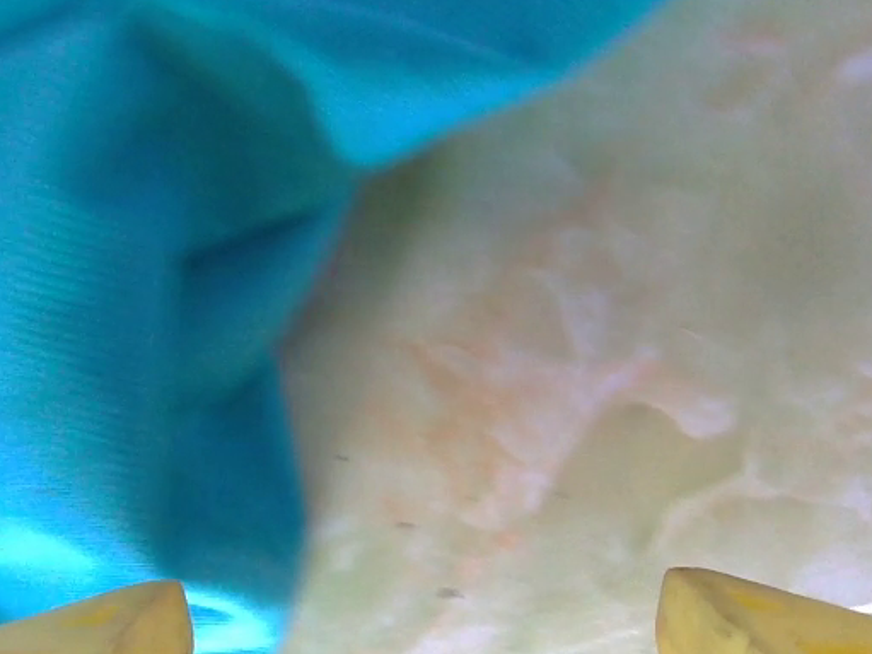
Sideways adjustment for the teal cloth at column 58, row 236, in cm? 5.3 centimetres to the left.
Tell me how much farther the gripper must advance to line up with the teal cloth. In cm, please. 2.6 centimetres.
